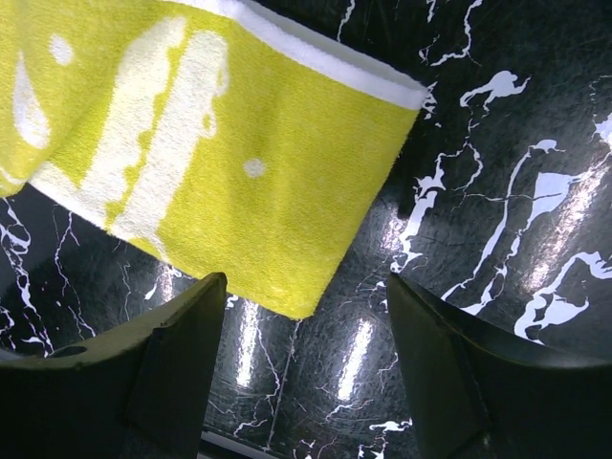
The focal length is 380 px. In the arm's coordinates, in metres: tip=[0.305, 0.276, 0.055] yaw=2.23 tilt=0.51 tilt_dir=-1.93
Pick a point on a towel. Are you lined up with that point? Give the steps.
Towel: pixel (230, 141)
Going straight down, the gripper lands at: (321, 253)
Error right in the image ≈ -0.039 m
Error up in the image ≈ 0.049 m
Image right, in the arm's axes = (cos(yaw), sin(yaw)) = (cos(2.23), sin(2.23)) = (-0.612, 0.790)
Image up, in the arm's axes = (-sin(yaw), cos(yaw)) = (-0.790, -0.612)
Move = error right × image right + error up × image up = -0.039 × (-0.612, 0.790) + 0.049 × (-0.790, -0.612) = (-0.015, -0.061) m
Goal = tip + move = (0.305, 0.276) + (-0.015, -0.061) = (0.290, 0.215) m
Distance to move = √((-0.015)² + (-0.061)²) = 0.063 m
Lined up (within 0.02 m)? 0.063 ≥ 0.02, so no
